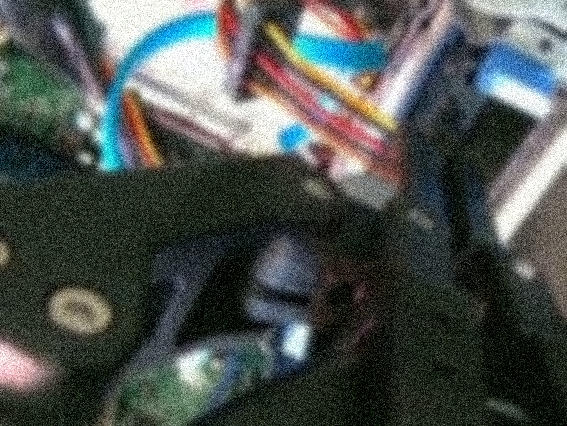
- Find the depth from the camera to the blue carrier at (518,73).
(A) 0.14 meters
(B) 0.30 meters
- (A)
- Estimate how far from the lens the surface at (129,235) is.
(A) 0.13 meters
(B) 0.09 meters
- (B)
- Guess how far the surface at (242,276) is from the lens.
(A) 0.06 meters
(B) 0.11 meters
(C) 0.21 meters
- (B)
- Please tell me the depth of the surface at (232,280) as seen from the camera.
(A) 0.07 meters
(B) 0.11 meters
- (B)
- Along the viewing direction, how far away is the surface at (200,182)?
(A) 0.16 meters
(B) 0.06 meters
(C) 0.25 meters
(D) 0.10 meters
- (D)
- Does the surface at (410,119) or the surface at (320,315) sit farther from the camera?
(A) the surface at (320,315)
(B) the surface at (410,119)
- (B)
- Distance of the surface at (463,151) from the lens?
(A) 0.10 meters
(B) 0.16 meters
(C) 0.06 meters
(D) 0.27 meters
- (B)
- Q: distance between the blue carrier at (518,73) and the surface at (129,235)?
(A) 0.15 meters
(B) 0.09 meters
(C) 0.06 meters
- (B)
